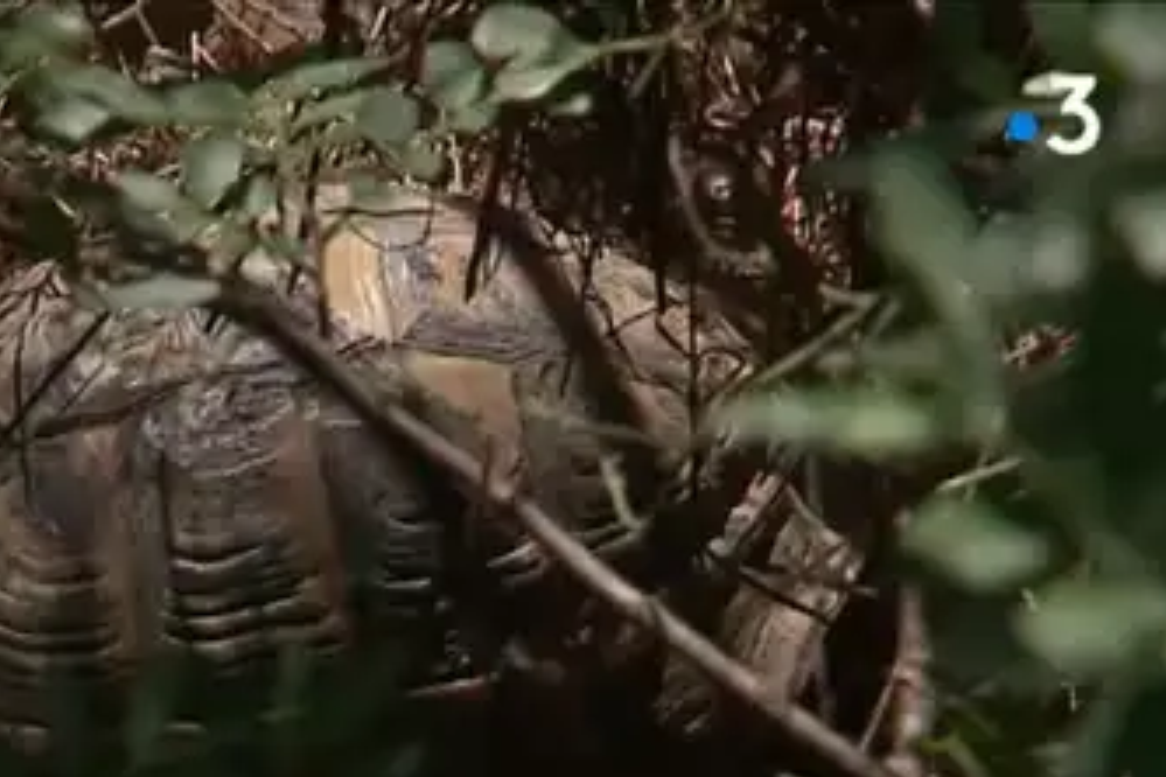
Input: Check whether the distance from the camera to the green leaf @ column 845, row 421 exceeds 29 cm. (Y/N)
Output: Y
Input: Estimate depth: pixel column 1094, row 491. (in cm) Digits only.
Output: 56.8
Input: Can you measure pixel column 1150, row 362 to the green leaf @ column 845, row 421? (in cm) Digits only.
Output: 5.0
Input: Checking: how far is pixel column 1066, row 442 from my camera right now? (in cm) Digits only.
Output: 57.0
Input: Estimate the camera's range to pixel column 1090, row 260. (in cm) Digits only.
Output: 56.4
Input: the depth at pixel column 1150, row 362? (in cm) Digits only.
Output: 56.8
